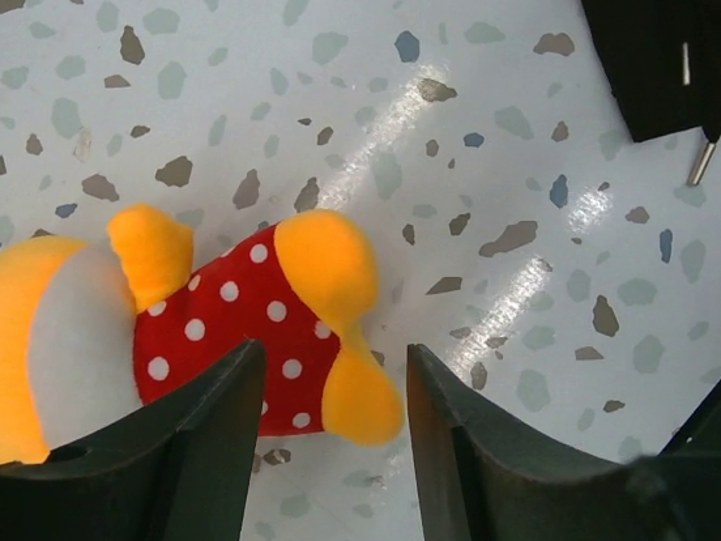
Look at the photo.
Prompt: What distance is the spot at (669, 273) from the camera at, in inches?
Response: Roughly 9.7in

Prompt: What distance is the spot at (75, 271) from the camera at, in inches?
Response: Roughly 7.5in

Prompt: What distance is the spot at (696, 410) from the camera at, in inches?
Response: Roughly 9.7in

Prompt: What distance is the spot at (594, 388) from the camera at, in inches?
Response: Roughly 9.8in

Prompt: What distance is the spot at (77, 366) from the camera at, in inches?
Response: Roughly 7.2in

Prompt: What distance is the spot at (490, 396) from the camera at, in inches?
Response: Roughly 9.9in

